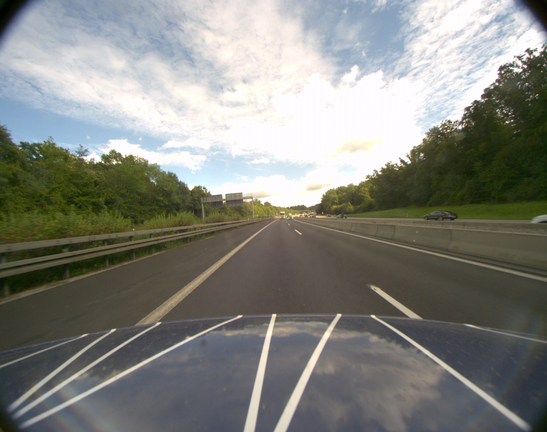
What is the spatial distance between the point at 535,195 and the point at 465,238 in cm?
4531

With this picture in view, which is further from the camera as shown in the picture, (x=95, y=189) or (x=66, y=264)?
(x=95, y=189)

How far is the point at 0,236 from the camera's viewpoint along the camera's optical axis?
17.7ft

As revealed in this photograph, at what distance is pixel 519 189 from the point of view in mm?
33334

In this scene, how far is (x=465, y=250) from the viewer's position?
6.78m

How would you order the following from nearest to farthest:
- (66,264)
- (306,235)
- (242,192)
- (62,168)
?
(66,264)
(306,235)
(62,168)
(242,192)

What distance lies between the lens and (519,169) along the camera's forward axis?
3496 centimetres

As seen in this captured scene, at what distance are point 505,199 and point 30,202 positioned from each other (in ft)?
245

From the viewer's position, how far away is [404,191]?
7700cm

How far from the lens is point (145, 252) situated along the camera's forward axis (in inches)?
381

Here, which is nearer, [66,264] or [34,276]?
[34,276]

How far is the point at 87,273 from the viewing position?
6.64m

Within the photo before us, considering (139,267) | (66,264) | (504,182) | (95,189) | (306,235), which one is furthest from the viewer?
(504,182)

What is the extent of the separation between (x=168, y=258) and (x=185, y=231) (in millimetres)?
5406

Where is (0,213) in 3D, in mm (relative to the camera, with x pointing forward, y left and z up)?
(18771, 26758, 428)

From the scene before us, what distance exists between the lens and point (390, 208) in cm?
7571

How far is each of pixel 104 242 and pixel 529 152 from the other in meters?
58.8

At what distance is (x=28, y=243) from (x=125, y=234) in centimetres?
311

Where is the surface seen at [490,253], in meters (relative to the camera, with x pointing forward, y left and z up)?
(5.96, -6.68, -1.11)

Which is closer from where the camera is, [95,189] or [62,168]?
[62,168]

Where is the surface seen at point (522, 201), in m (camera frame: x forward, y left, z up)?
(34.00, -43.82, 3.01)

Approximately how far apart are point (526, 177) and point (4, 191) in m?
74.8

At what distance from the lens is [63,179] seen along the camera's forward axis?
80.7ft
